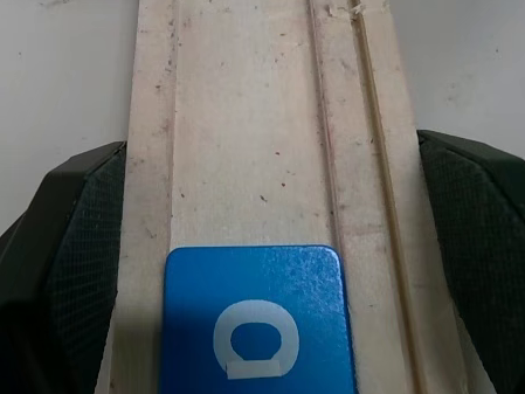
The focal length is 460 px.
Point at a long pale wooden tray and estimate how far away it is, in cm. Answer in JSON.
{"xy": [274, 135], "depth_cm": 10.2}
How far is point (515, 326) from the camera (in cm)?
6.6
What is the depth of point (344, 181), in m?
0.097
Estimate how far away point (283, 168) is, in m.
0.099
